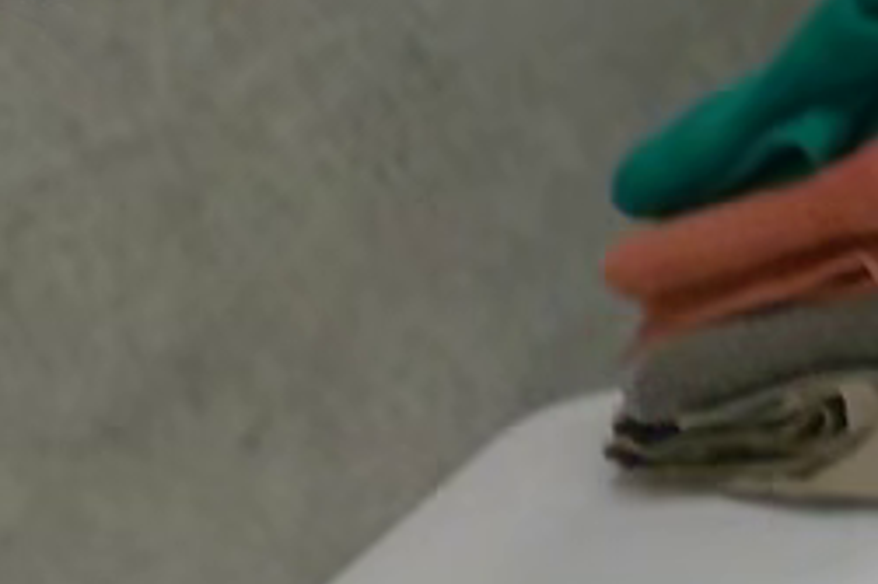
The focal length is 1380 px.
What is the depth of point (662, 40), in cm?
124.6
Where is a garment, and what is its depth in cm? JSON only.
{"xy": [851, 442], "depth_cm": 61.6}
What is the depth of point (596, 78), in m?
1.168
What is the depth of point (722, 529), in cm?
66.5
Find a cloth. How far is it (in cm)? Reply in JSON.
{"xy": [851, 229], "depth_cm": 59.8}
